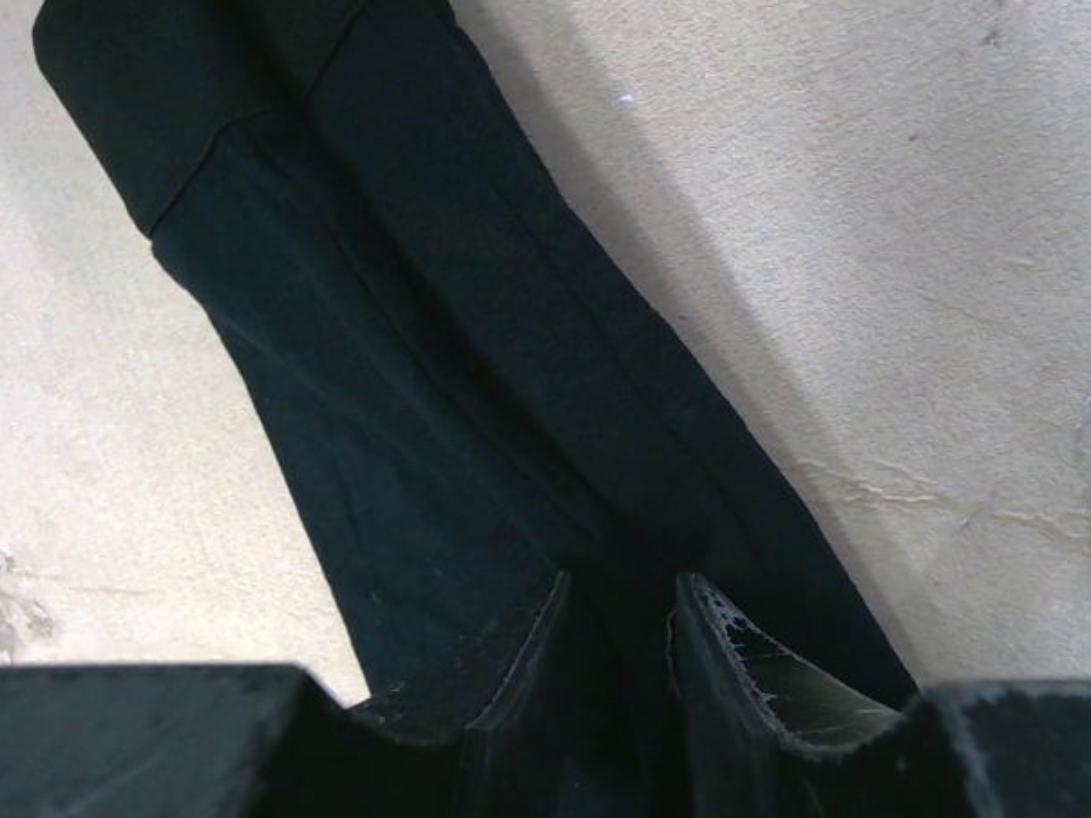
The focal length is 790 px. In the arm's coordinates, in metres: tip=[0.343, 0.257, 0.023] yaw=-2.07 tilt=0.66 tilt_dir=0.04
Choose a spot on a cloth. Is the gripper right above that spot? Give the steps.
Cloth: at (509, 437)
Spot straight below the gripper: (620, 587)
Gap right in the picture ≈ -0.021 m
Gap up in the picture ≈ 0.027 m
Picture right, in the arm's axes = (cos(yaw), sin(yaw)) = (cos(-2.07), sin(-2.07)) = (-0.479, -0.878)
Picture up, in the arm's axes = (-sin(yaw), cos(yaw)) = (0.878, -0.479)
Move = gap right · picture right + gap up · picture up = -0.021 · (-0.479, -0.878) + 0.027 · (0.878, -0.479) = (0.034, 0.006) m
Goal = tip + move = (0.343, 0.257) + (0.034, 0.006) = (0.377, 0.263) m
Distance to move = √(0.034² + 0.006²) = 0.035 m
Lined up (within 0.02 m)? 0.035 ≥ 0.02, so no
